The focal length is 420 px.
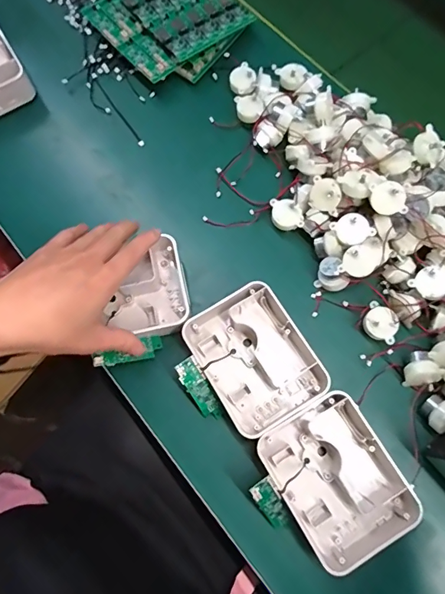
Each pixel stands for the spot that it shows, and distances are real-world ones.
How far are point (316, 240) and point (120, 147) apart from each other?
26.9 cm

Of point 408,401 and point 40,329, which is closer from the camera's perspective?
point 40,329

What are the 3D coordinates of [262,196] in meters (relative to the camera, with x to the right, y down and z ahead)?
(0.048, -0.118, 0.488)

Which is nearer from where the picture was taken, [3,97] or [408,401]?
[408,401]

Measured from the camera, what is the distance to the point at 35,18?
575mm

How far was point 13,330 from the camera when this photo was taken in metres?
0.30

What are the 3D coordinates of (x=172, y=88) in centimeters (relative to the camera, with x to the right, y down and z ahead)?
(-6.4, -26.5, 52.9)

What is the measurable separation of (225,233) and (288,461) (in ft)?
0.83

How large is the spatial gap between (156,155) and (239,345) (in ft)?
0.84

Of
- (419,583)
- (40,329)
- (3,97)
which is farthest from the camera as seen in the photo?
(3,97)

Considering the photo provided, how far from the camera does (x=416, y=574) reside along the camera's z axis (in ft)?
1.27

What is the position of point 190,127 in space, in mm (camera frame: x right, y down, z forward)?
(-39, -211, 517)

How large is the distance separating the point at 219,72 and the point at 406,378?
42.7 cm

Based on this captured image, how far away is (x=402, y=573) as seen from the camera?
0.40 m

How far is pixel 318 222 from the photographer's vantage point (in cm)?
43.9

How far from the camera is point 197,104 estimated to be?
52.5 centimetres

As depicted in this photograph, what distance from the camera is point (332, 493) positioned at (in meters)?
0.40

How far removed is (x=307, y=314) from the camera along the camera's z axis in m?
0.45

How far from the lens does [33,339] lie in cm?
31.5

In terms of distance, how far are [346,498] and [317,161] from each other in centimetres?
33.7

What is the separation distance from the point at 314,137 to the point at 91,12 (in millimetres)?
344

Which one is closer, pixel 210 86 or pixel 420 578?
pixel 420 578

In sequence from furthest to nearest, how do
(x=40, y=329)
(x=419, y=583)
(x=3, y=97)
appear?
1. (x=3, y=97)
2. (x=419, y=583)
3. (x=40, y=329)
